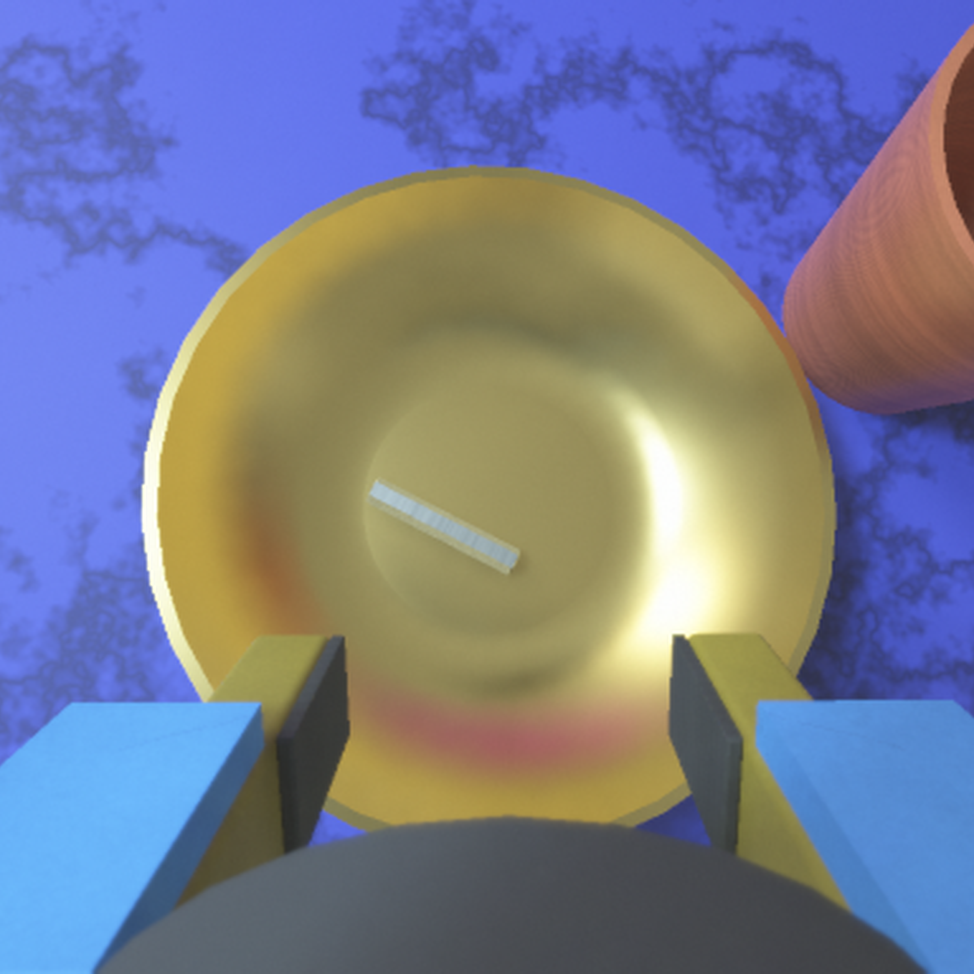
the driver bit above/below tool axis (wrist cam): 0.005 m up.
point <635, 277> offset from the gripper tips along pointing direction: 0.097 m.
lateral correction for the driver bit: Left.
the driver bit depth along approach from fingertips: 0.081 m.
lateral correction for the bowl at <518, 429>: 0.003 m to the right.
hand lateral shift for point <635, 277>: 0.034 m to the right.
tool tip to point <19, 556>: 0.147 m.
